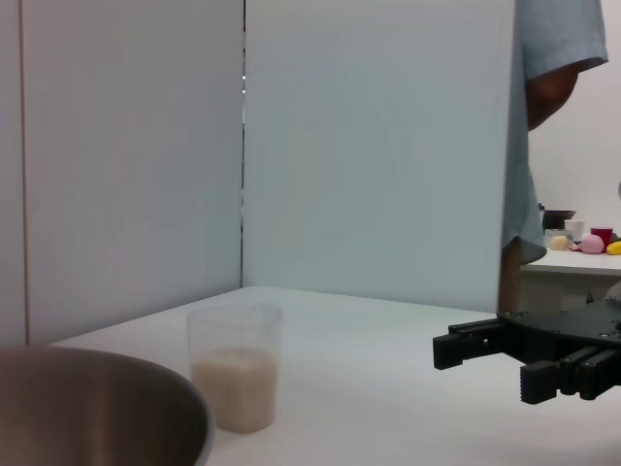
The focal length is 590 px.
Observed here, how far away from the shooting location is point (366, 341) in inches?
25.28

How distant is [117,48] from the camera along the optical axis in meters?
0.692

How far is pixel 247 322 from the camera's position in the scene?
410mm

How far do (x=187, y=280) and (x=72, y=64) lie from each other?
0.326 m

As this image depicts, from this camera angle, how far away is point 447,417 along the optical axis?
439 mm

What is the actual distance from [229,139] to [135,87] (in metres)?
0.204

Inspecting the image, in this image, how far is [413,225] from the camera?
32.79 inches

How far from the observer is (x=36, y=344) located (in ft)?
2.041

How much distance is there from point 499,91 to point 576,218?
6.167 feet

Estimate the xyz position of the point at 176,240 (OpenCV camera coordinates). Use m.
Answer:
(-0.174, 0.006, 0.805)

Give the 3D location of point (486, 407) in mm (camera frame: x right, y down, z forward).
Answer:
(141, 133, 461)

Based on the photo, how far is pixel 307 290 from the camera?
915mm

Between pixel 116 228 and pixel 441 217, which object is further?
pixel 441 217

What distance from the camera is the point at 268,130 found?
916 millimetres

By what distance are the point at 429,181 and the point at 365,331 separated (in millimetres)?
252

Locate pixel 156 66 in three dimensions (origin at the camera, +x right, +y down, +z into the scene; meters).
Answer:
(-0.186, -0.213, 0.750)

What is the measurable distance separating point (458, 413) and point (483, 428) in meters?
0.030

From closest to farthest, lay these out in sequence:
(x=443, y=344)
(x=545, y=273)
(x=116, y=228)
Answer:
1. (x=443, y=344)
2. (x=116, y=228)
3. (x=545, y=273)

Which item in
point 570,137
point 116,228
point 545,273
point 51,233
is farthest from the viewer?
point 570,137

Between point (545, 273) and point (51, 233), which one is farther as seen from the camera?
point (545, 273)

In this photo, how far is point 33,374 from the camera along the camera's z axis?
30.9 centimetres

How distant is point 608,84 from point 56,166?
7.565ft
